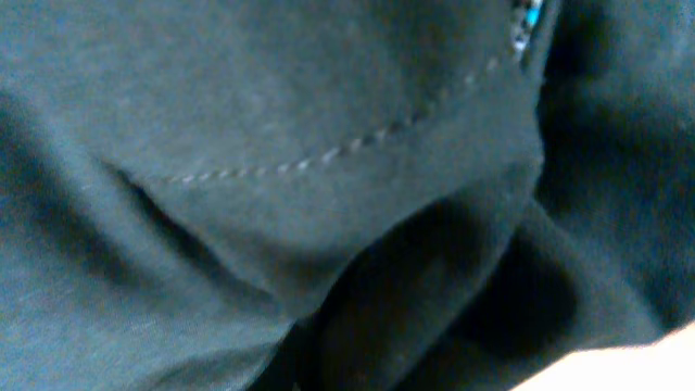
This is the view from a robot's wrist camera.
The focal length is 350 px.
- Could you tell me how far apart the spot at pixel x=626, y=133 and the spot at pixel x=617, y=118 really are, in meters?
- 0.005 meters
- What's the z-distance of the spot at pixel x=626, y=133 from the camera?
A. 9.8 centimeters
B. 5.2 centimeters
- A
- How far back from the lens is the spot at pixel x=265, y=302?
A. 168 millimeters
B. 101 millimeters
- B
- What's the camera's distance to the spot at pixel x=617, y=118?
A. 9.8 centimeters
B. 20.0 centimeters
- A
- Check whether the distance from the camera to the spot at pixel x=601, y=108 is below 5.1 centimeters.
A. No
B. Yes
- A
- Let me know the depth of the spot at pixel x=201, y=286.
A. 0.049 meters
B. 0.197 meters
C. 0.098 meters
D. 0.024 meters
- C
